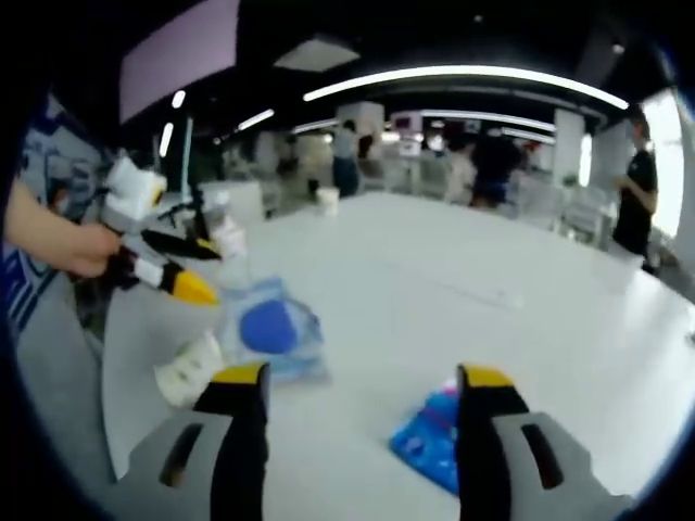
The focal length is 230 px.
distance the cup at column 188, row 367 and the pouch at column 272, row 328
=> The distance is about 12.9 centimetres.
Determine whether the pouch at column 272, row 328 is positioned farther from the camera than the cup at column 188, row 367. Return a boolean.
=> true
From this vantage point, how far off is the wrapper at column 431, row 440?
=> 14.7 centimetres.
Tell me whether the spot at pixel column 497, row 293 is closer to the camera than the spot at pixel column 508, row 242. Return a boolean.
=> true
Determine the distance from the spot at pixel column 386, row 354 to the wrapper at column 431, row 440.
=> Approximately 12.1 centimetres.
